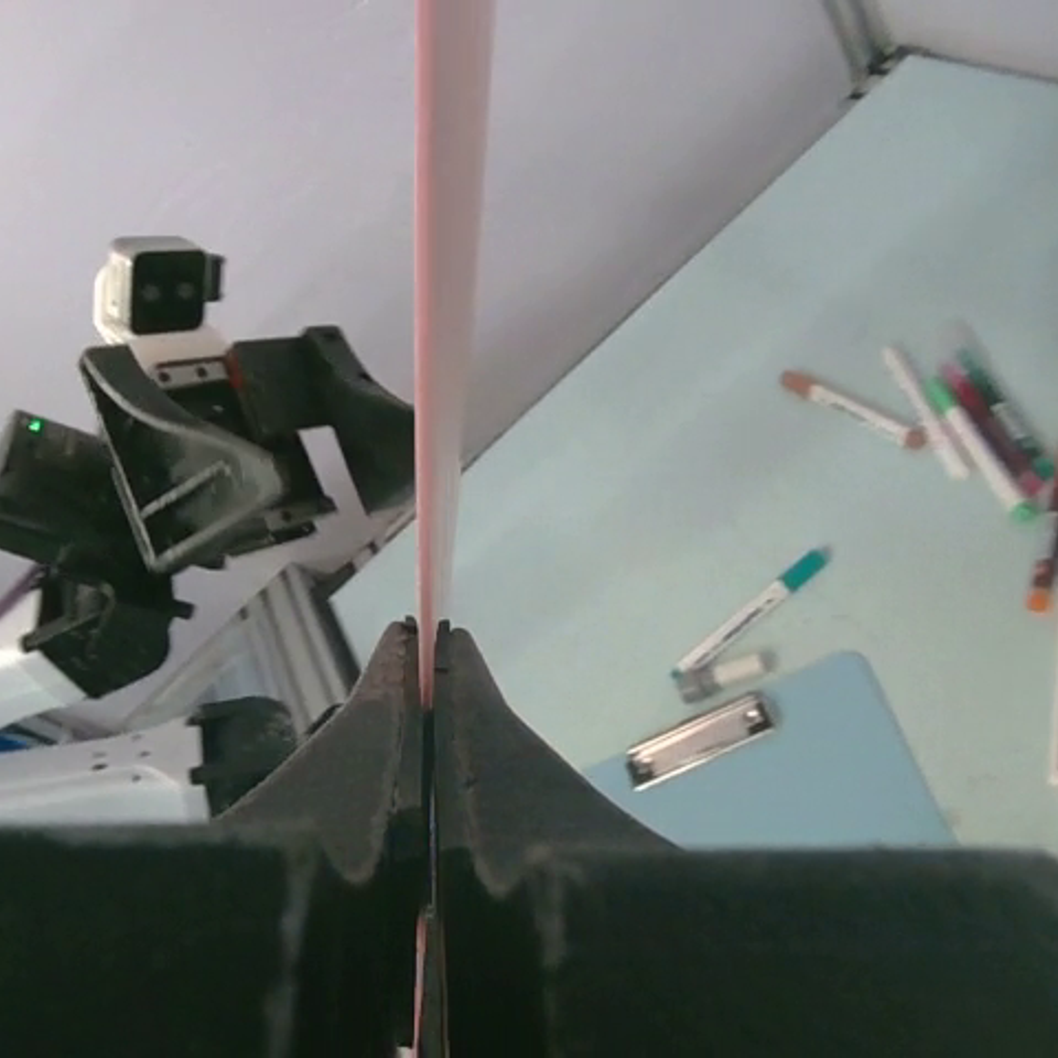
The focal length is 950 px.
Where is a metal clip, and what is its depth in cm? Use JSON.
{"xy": [739, 721], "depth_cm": 58.0}
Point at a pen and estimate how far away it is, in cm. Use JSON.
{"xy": [799, 574], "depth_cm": 61.1}
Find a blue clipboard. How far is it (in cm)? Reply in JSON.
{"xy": [818, 787], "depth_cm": 53.7}
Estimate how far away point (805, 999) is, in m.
0.030
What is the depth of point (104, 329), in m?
0.454
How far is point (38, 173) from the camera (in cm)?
69.7
